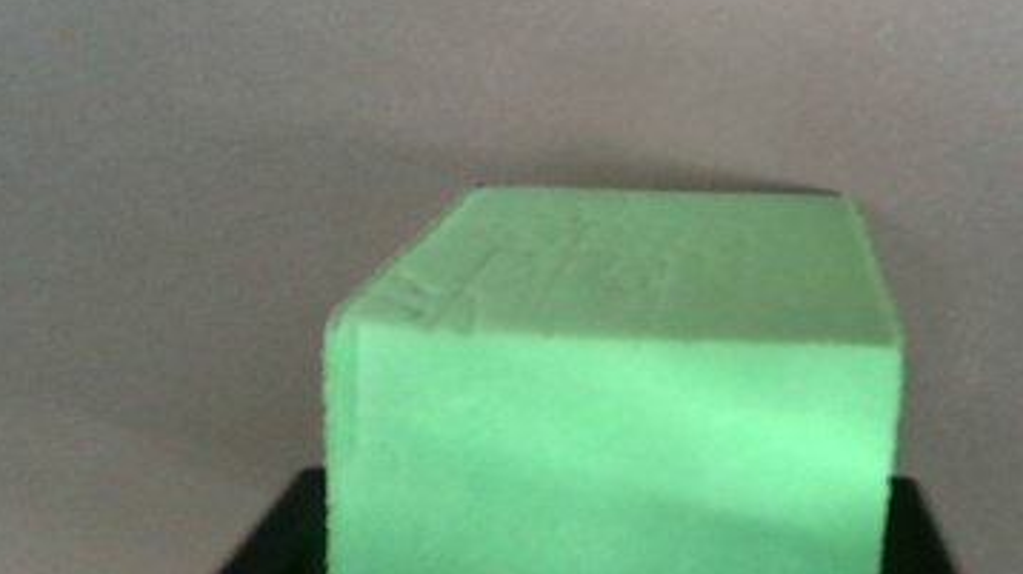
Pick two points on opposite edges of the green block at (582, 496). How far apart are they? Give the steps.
Physical span ≈ 5.3 cm
Opposite edges: (330, 496), (884, 496)
Span in the image = 884 − 330 = 554 px
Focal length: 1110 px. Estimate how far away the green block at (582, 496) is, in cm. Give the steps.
Depth = focal length × physical span ÷ span in the image = 1110 × 5.3 ÷ 554 = 10.6 cm
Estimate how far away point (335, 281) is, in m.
0.173
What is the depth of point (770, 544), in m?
0.105
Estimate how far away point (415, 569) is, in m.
0.108
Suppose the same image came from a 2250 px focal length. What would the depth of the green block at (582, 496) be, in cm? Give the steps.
Depth = focal length × physical span ÷ span in the image = 2250 × 5.3 ÷ 554 = 21.5 cm
